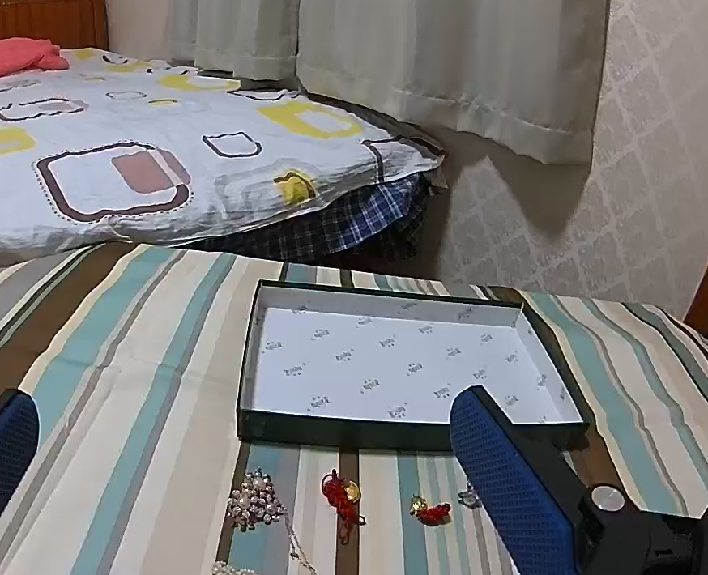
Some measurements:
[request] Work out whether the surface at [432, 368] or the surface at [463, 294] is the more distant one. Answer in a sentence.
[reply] Of the surface at [432, 368] and the surface at [463, 294], the one farther from the camera is the surface at [463, 294].
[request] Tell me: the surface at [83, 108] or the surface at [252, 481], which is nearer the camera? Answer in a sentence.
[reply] In the depth comparison of the surface at [83, 108] and the surface at [252, 481], the closer one is the surface at [252, 481].
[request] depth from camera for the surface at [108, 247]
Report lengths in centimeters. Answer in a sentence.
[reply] The estimated depth of the surface at [108, 247] from the camera is 65.4 centimetres.
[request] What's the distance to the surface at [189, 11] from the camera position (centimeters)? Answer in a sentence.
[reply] From where the picture was taken, the surface at [189, 11] is about 158.7 centimetres away.
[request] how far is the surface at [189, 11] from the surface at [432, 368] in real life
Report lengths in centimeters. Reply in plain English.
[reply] Straight-line distance, the surface at [432, 368] to the surface at [189, 11]: 167.8 centimetres.
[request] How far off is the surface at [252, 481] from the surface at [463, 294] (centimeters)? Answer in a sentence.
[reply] A straight line from the surface at [463, 294] to the surface at [252, 481] would be 44.7 centimetres long.
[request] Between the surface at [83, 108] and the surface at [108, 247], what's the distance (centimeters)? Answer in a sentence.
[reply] From the surface at [83, 108] to the surface at [108, 247] it is 68.1 centimetres.
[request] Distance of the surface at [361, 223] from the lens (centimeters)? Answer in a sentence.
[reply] From the viewpoint of this photo, the surface at [361, 223] is 109.1 centimetres away.
